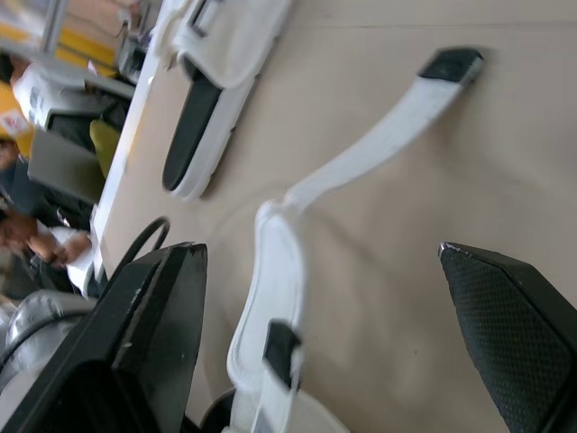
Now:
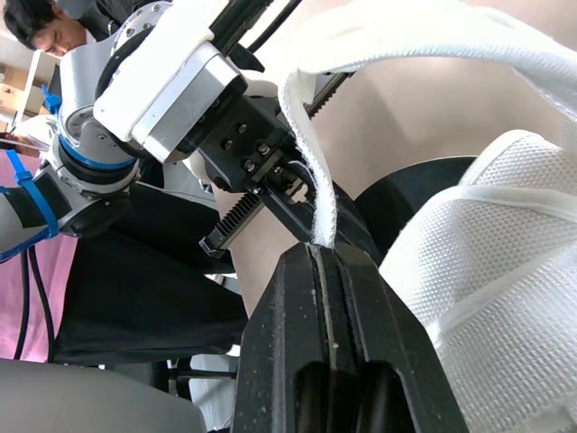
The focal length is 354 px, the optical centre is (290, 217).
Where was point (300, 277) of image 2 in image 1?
on the gripper
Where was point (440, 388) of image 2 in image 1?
on the gripper
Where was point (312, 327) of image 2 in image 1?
on the gripper
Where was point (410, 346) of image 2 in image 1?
on the gripper
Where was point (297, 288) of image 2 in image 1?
on the gripper
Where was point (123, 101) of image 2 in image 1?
out of view
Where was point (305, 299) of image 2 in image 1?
on the gripper
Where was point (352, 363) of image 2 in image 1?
on the gripper
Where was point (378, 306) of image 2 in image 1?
on the gripper
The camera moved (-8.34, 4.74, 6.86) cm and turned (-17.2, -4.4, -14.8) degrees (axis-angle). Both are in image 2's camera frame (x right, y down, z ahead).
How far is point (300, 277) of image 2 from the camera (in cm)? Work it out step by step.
Match in image 1: it moves with the camera, so can't triangulate
Estimated depth ≈ 6.9 cm
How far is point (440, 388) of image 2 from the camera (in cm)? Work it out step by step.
Match in image 1: it moves with the camera, so can't triangulate
Estimated depth ≈ 5.5 cm
